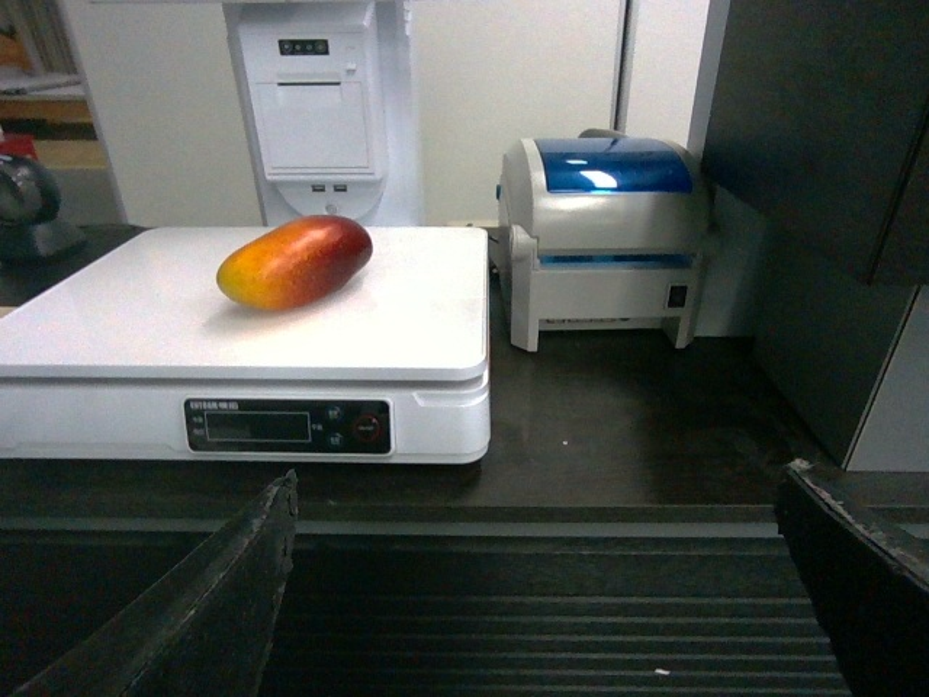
Edge to edge, the dark red mango @ <293, 262> spans 6 centimetres.
The distance of the dark red mango @ <293, 262> from the scale @ <176, 327> is about 9 centimetres.
A ruler laid along the dark red mango @ <293, 262> would read about 12 centimetres.
The estimated depth of the dark red mango @ <293, 262> from the camera is 41 centimetres.
